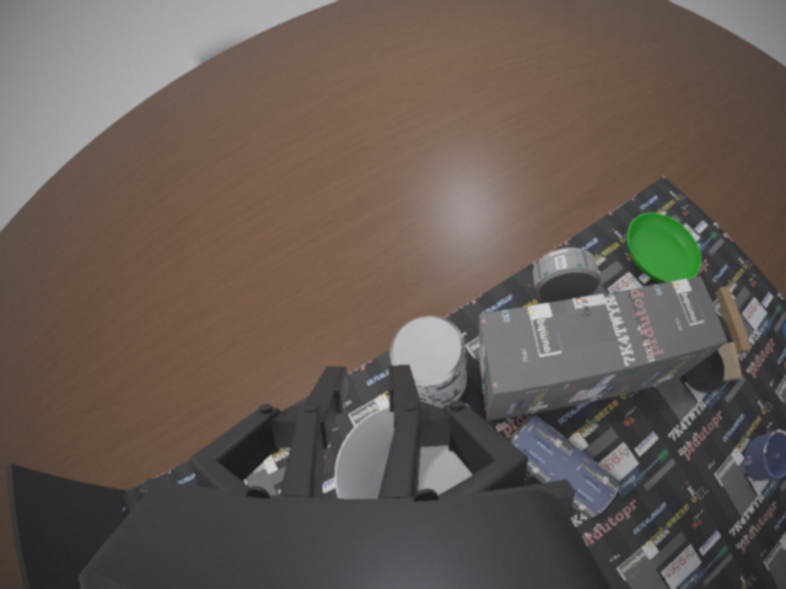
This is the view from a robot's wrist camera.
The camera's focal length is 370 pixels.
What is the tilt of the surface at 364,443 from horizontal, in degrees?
85°
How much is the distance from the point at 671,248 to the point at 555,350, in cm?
34.2 cm
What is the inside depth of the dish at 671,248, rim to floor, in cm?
2.1 cm
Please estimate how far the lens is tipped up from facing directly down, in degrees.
32°
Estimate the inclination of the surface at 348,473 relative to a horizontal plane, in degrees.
87°
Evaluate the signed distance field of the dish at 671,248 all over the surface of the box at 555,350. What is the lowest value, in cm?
5.9 cm
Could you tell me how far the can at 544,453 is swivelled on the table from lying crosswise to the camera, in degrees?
45°
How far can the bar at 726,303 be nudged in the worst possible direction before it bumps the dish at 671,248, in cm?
4.7 cm
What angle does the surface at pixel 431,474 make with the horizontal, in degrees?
0°
